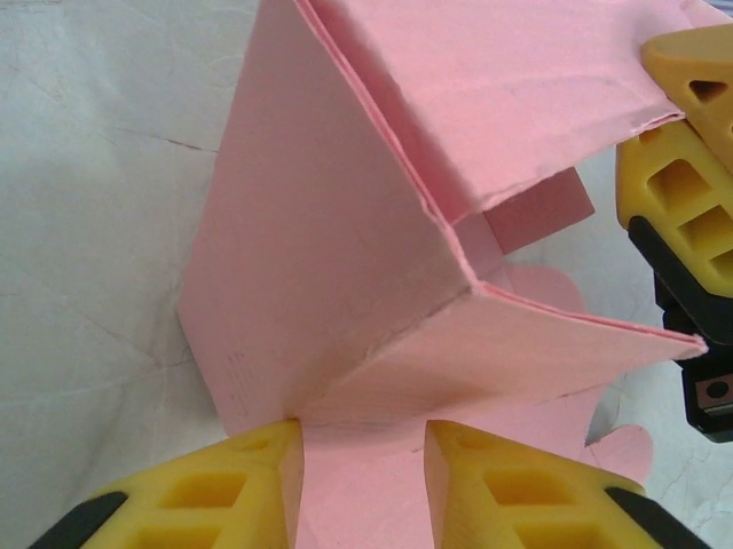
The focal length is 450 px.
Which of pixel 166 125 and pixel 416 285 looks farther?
pixel 166 125

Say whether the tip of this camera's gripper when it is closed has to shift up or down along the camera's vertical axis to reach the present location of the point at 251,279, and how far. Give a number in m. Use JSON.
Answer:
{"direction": "up", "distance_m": 0.034}

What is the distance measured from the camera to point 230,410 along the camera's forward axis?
117mm

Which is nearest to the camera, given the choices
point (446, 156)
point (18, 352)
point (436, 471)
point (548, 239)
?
point (446, 156)

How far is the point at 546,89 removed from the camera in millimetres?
71

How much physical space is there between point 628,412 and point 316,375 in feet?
0.814

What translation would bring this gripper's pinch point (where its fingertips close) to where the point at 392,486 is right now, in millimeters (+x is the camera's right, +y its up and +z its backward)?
(10, -38, -63)

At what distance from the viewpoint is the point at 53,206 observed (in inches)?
4.61

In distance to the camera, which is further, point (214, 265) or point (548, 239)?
point (548, 239)

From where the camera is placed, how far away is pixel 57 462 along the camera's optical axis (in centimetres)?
10.5

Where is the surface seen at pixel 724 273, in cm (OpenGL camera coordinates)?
(8.7, 0.1, -10.7)

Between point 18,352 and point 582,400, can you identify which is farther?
point 582,400

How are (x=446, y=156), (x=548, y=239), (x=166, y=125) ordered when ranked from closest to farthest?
(x=446, y=156)
(x=166, y=125)
(x=548, y=239)

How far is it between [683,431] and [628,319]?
8.4 cm

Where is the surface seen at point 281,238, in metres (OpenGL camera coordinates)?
(-0.013, 0.006, -0.074)

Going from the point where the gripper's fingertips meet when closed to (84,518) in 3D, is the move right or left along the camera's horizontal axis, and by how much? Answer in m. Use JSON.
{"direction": "left", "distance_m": 0.036}

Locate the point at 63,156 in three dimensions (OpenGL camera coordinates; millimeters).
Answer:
(-81, 33, -121)

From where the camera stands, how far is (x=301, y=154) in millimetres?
64

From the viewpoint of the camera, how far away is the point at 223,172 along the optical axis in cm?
8.4

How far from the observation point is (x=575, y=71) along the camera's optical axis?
0.078 metres

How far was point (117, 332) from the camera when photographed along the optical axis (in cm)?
11.9

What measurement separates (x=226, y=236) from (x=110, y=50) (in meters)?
0.090

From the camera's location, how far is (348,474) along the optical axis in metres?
0.147

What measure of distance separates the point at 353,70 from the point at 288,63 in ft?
0.037

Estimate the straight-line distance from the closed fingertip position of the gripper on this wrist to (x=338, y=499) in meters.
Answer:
0.063

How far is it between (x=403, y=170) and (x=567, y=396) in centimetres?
20.9
